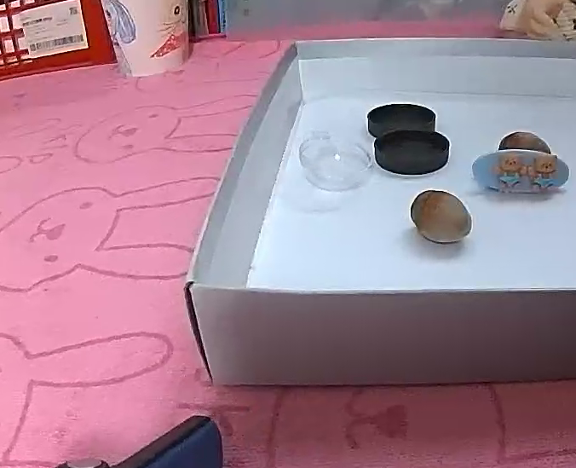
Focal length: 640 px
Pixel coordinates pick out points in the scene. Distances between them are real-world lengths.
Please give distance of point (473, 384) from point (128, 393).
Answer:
4.0in
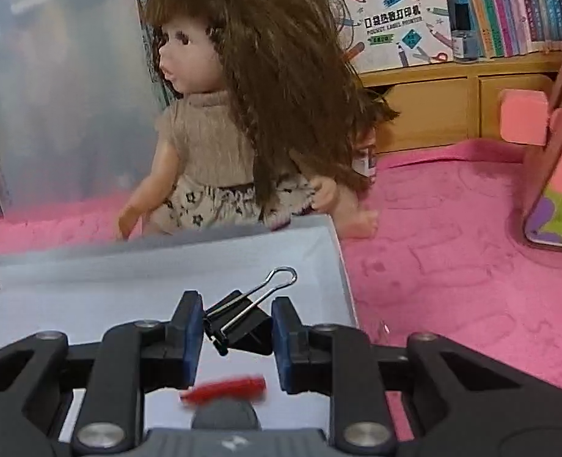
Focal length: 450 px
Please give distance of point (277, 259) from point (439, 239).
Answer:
4.9in
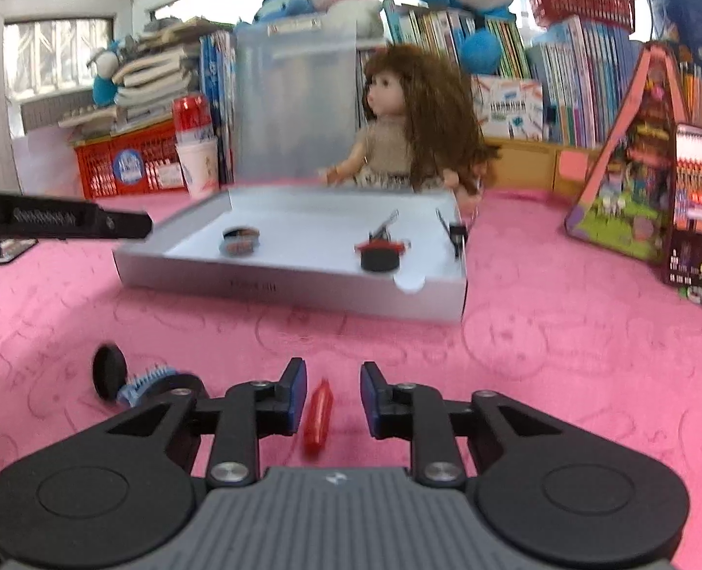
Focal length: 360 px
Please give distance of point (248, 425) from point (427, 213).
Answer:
15.4in
